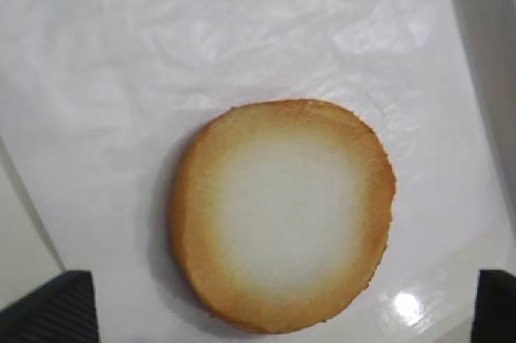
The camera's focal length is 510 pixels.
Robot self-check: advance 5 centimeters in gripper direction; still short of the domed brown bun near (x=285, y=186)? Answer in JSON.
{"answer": true}

